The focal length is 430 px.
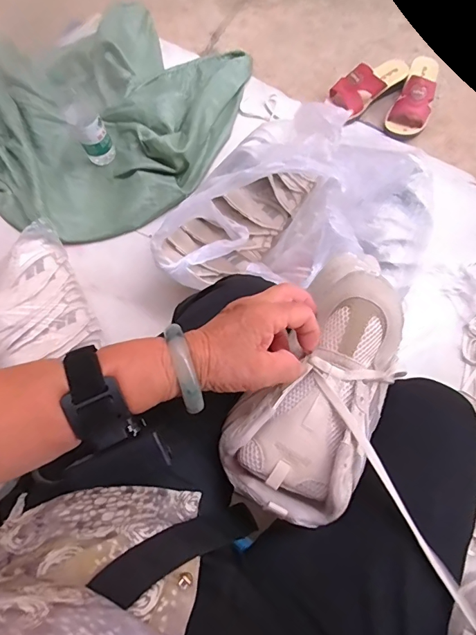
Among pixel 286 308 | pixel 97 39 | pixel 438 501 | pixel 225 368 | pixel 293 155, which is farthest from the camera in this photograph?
pixel 97 39

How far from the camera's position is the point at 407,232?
0.676 meters

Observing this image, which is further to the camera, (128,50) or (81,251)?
(128,50)

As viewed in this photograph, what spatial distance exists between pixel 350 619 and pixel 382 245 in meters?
0.512

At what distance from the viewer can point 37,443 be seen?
10.19 inches

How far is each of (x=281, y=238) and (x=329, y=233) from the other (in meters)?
0.274

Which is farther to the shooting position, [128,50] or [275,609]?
[128,50]

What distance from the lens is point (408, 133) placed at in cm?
96.5

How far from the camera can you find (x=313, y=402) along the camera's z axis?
13.47 inches

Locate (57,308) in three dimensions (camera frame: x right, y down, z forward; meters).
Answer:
(-0.307, -0.015, 0.725)

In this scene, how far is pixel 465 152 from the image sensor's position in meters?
0.963

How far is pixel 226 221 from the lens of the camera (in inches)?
28.26

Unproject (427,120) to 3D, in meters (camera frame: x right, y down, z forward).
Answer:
(0.429, -0.447, 0.963)

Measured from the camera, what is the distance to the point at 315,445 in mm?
334

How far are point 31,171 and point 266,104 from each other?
546 millimetres

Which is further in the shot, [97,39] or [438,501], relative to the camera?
[97,39]

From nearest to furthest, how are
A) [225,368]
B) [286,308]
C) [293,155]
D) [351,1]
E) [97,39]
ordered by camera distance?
[225,368], [286,308], [293,155], [97,39], [351,1]

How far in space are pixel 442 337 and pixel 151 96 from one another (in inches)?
31.24

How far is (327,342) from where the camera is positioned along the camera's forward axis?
0.353 metres

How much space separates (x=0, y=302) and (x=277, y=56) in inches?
33.72

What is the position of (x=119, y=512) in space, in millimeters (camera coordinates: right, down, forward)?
(-92, 151, 329)

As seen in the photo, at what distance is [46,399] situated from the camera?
0.259 meters

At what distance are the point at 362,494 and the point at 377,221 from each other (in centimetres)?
45.8
